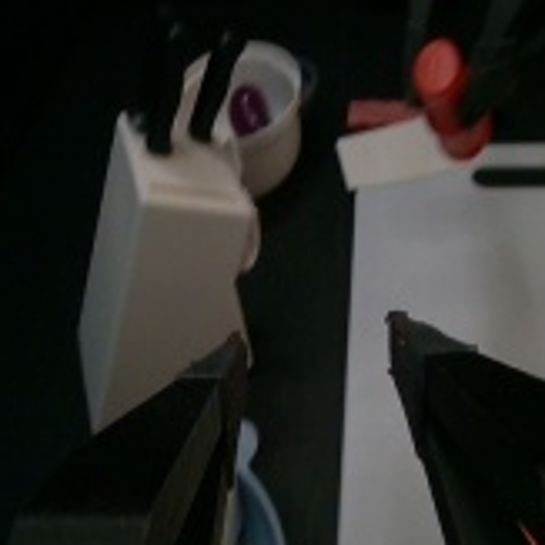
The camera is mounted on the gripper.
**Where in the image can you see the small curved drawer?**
No small curved drawer in this image.

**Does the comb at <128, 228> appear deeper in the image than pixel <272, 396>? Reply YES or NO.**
Can't see any comb.

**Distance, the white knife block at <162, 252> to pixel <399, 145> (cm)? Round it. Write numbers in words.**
Twenty-four centimetres.

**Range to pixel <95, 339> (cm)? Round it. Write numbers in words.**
Thirty-three centimetres.

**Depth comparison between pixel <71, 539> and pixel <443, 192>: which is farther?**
Pixel <443, 192>.

